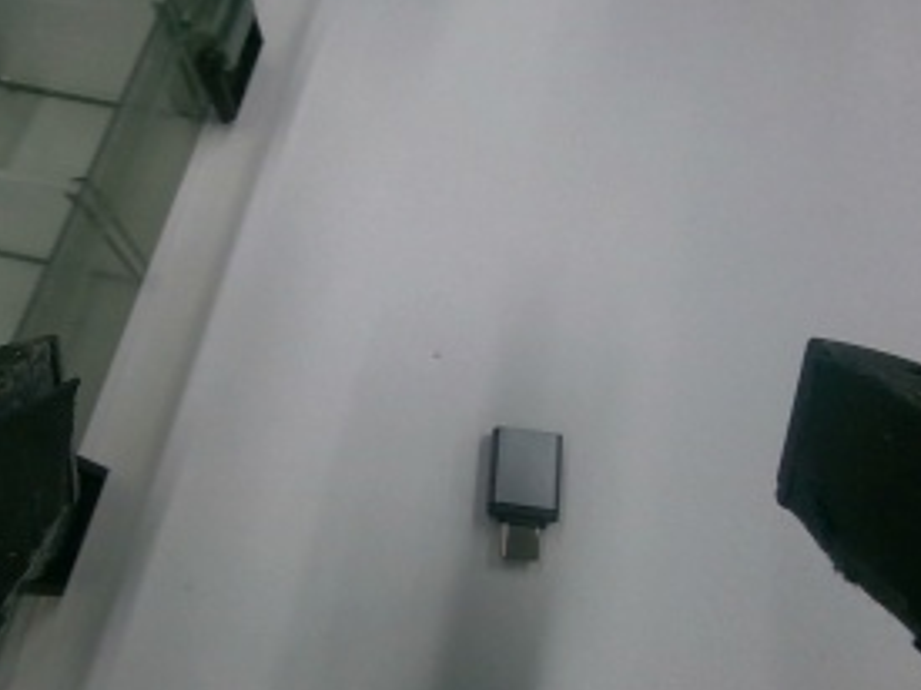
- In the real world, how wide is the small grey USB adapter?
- about 0.5 inches
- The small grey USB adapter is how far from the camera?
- about 6.0 inches
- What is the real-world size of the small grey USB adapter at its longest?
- about 1.0 inches
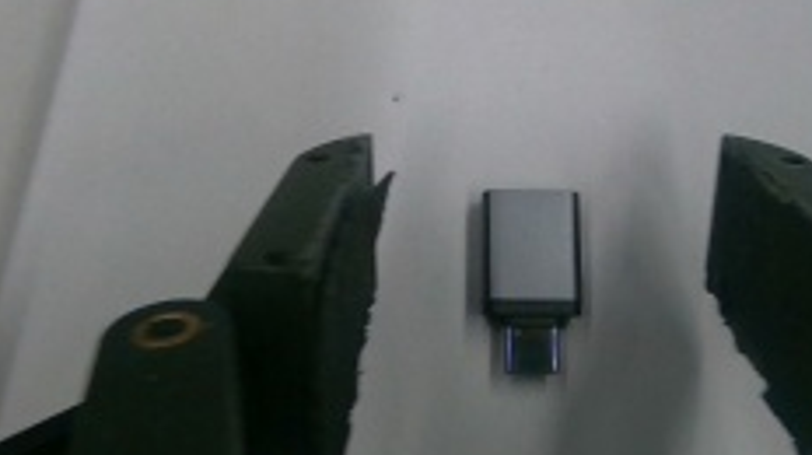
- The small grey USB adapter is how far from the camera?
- about 4.4 inches
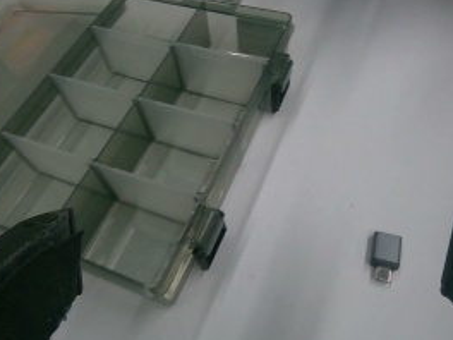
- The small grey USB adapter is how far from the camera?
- about 8.0 inches
